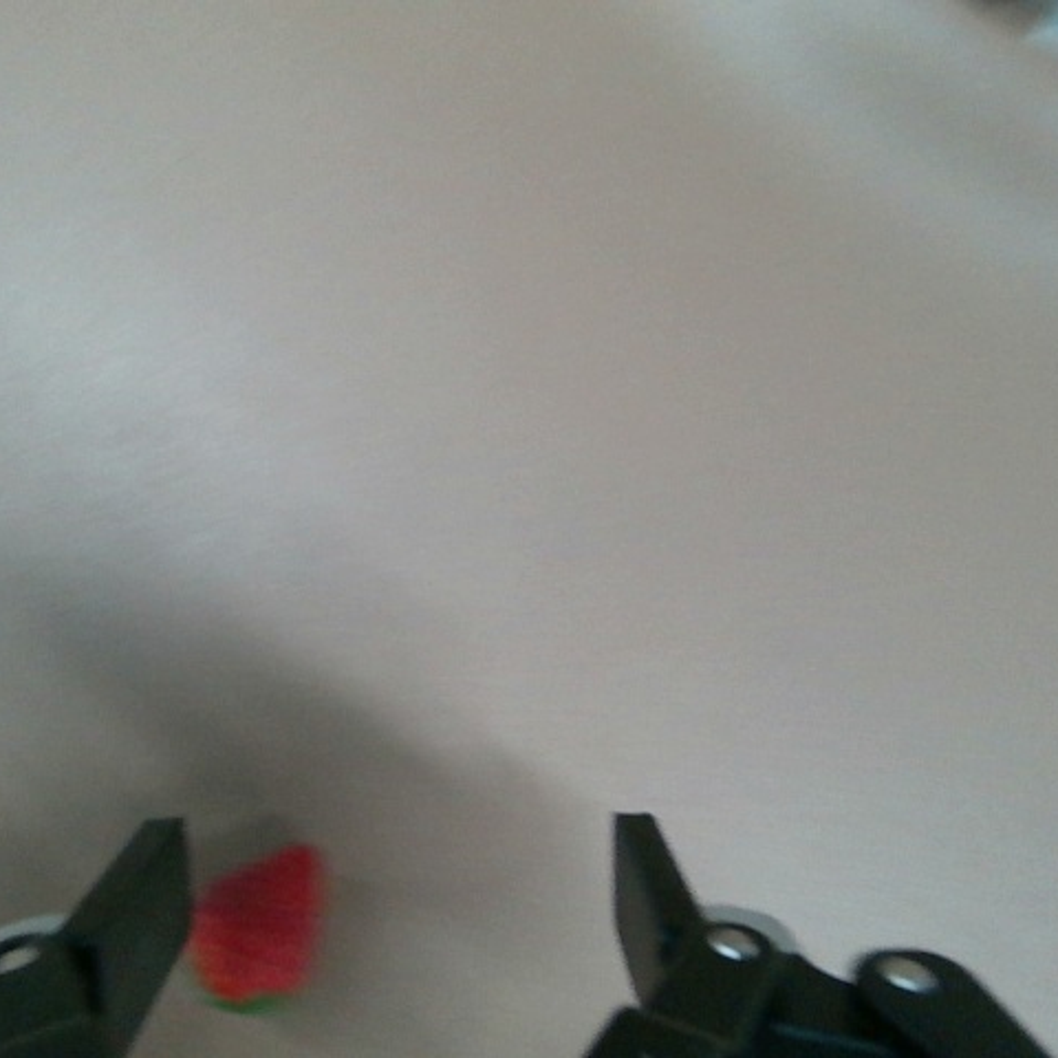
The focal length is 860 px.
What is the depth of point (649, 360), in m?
0.252
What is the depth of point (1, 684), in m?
0.241
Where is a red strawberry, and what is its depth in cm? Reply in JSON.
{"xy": [254, 937], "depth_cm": 20.3}
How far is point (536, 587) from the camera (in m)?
0.237
